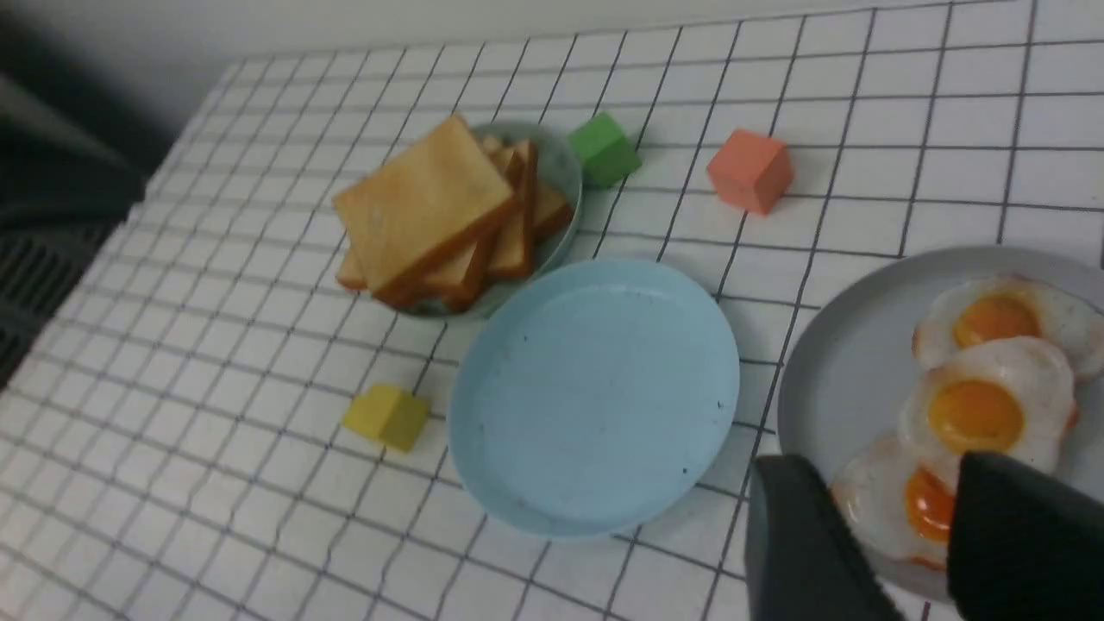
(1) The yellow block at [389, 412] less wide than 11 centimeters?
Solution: Yes.
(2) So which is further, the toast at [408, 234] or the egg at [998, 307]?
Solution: toast
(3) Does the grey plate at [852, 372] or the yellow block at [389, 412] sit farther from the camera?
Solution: yellow block
